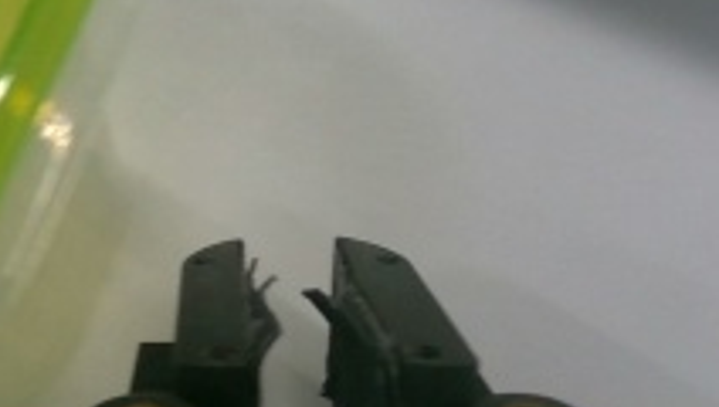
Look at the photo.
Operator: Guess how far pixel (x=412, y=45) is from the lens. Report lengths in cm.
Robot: 15.5 centimeters.
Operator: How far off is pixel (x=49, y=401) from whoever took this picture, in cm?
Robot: 12.2 centimeters.
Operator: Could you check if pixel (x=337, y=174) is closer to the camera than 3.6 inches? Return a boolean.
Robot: False
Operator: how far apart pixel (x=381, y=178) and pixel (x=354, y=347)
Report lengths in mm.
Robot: 58 millimeters.
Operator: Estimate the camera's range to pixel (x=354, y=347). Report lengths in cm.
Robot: 8.7 centimeters.
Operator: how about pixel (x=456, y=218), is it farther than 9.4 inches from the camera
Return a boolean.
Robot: False
